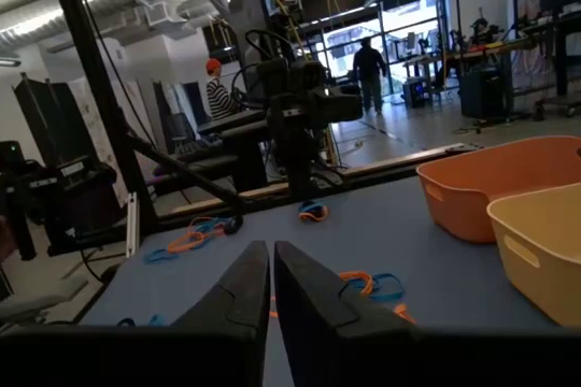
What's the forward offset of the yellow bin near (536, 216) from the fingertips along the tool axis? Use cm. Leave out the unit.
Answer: 23.0
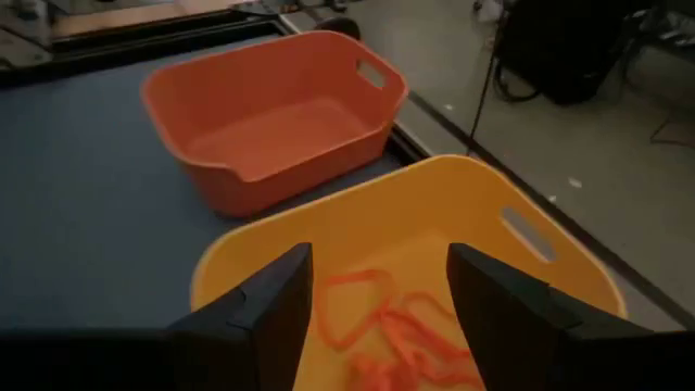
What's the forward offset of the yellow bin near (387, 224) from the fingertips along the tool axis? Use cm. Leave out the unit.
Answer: 13.9
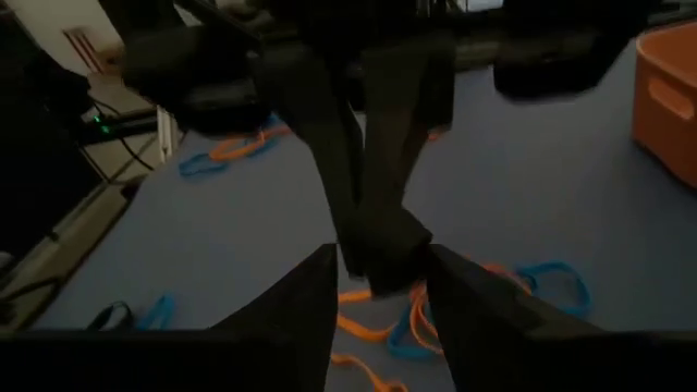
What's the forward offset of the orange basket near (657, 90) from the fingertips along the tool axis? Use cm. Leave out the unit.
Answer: 17.3
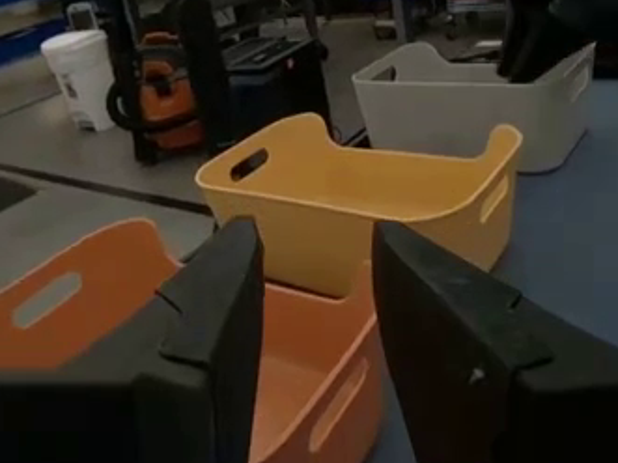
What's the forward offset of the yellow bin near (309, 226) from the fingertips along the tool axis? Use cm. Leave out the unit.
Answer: 23.2
